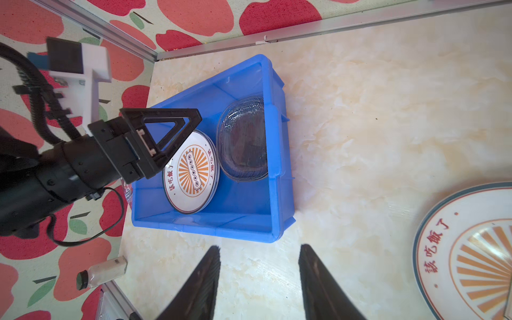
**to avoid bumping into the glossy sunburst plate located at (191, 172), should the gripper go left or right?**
right

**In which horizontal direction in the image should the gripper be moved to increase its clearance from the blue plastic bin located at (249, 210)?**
right

